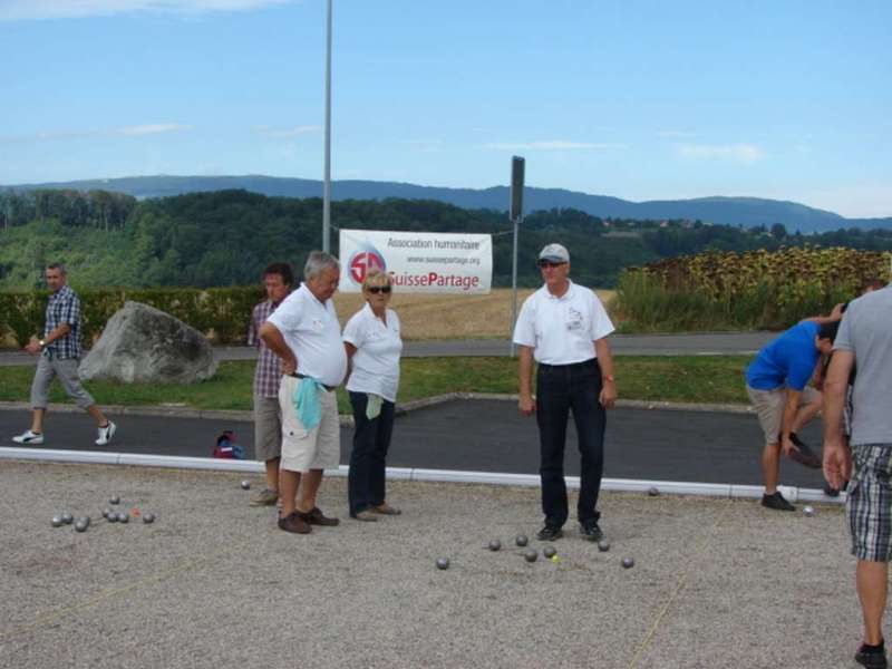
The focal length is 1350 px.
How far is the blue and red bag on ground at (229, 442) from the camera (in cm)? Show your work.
Endpoints: (213, 450), (242, 450)
Real size ≈ 26.7 cm
Apparent size = 242 - 213 = 29 px
Distance = focal length · real size / apparent size = 1350 · 26.7 / 29 = 1242.9 cm
